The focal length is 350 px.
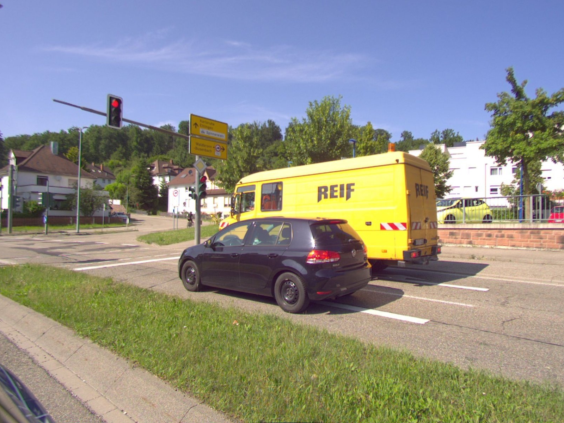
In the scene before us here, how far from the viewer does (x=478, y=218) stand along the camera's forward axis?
54.0ft

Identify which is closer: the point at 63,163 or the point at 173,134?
the point at 173,134

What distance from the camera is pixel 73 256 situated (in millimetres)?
14603

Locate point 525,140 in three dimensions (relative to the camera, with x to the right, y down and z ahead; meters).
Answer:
(9.76, -2.75, 13.78)

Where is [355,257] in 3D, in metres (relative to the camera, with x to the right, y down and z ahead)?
(1.10, 0.67, 5.18)

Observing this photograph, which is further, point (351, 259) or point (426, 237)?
point (426, 237)

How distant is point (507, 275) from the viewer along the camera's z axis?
8042 millimetres

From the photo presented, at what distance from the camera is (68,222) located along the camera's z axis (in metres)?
50.2

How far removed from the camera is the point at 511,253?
11274mm

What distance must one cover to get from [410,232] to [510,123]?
10387 mm

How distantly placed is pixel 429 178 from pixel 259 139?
24.4 metres

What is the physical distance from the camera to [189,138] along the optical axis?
17311 mm

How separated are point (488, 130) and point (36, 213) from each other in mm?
48295

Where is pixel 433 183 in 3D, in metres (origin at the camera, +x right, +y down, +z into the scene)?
(3.64, -0.66, 8.32)

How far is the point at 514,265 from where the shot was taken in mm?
9576

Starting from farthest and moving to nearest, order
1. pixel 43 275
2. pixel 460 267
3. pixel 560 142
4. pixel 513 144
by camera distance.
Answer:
1. pixel 513 144
2. pixel 560 142
3. pixel 460 267
4. pixel 43 275

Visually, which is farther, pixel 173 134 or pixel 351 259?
pixel 173 134

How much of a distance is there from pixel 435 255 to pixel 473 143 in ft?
169

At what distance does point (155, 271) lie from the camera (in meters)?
9.95

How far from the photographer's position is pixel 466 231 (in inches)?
546

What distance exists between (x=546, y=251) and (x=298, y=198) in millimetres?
9365

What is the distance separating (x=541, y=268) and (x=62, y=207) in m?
52.4

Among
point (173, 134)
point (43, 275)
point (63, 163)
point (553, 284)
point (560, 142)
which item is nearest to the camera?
point (553, 284)
